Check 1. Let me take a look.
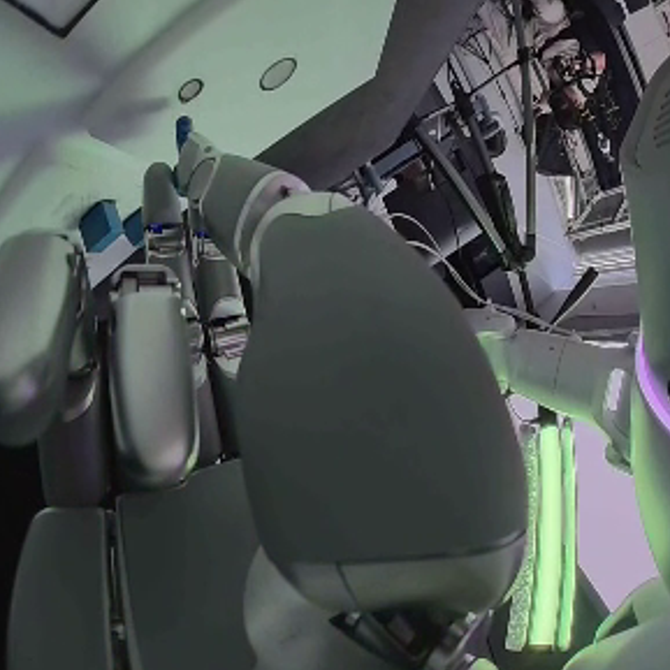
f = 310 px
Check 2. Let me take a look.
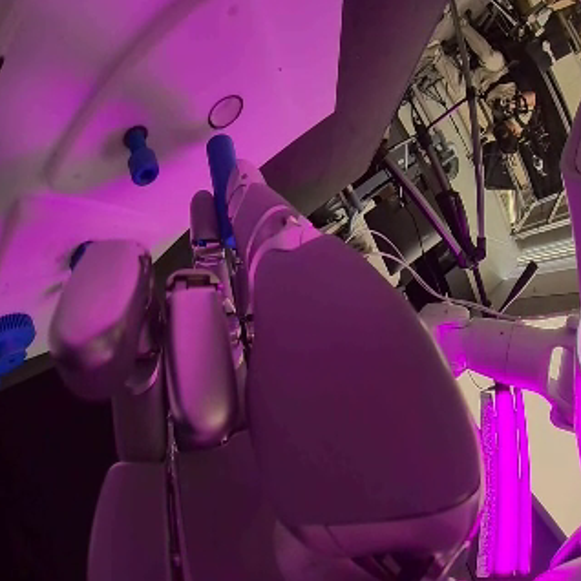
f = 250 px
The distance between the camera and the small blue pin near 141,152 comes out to 9.2 cm.
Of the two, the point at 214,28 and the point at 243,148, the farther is the point at 243,148.
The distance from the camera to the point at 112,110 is 7.6 cm.
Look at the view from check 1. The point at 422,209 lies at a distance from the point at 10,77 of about 169.0 cm.
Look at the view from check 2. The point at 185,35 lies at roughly 7.0 cm from the camera.
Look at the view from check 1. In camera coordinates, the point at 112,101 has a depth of 8.4 cm.
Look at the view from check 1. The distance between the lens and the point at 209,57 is 9.7 cm.
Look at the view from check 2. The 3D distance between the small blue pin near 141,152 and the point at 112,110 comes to 2.0 cm.
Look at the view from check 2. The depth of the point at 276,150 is 22.3 cm.
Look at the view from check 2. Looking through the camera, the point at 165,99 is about 9.1 cm away.
